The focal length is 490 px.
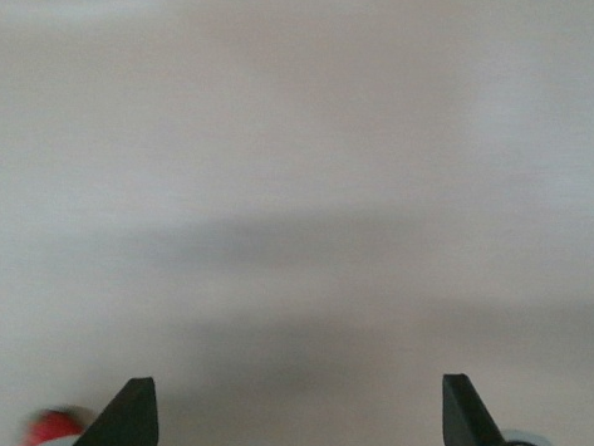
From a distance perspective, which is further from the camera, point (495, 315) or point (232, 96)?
point (232, 96)

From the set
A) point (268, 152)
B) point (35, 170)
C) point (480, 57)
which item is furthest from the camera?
point (35, 170)

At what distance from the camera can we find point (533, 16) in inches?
9.67

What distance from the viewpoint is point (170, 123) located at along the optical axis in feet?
1.00

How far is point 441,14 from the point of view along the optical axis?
25.8 cm

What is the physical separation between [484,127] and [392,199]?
63 millimetres

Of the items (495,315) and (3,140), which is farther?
(3,140)

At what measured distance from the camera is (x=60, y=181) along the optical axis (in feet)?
1.08

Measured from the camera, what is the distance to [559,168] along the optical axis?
24.6cm

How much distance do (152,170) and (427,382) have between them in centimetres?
20.8

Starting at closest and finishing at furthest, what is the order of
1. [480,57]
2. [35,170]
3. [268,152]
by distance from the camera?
[480,57], [268,152], [35,170]

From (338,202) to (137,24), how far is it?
171 millimetres

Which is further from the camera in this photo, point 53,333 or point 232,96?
point 53,333

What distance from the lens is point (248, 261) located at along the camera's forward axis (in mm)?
296

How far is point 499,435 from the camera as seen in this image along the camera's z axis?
0.375 ft

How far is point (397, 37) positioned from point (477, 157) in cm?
8.1

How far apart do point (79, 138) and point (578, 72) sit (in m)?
0.30

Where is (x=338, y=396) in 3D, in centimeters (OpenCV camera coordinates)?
(2.4, 10.1, 28.5)

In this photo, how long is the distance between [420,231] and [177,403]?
0.610 ft

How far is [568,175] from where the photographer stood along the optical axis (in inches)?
9.65

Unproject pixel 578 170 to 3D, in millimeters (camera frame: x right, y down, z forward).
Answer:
(148, -28, 244)

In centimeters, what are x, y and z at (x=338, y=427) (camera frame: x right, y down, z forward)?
(2.5, 11.9, 28.6)

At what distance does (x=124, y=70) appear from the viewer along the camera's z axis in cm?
31.2
